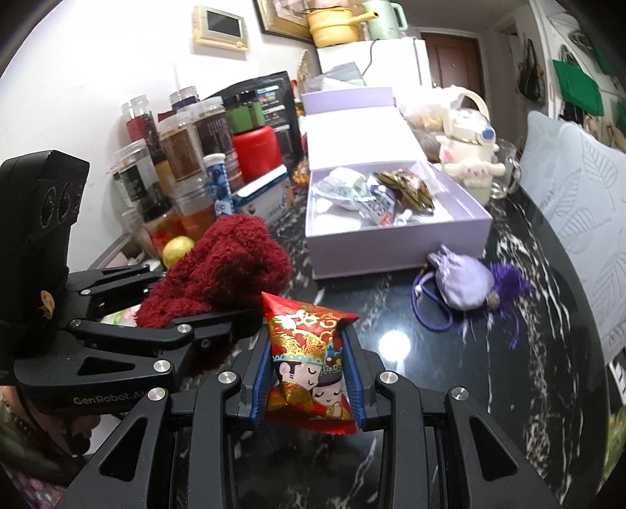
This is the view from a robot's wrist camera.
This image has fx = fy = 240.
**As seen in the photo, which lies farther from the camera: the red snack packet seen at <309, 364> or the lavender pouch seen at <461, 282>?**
The lavender pouch

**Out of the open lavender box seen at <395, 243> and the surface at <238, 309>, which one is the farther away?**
The open lavender box seen at <395, 243>

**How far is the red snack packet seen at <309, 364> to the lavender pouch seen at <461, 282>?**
17.8 cm

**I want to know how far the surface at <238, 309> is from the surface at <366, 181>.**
31.3 cm

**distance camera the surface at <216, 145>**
33.4 cm

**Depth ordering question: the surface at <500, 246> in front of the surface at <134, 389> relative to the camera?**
No

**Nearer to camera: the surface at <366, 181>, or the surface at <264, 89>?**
The surface at <366, 181>

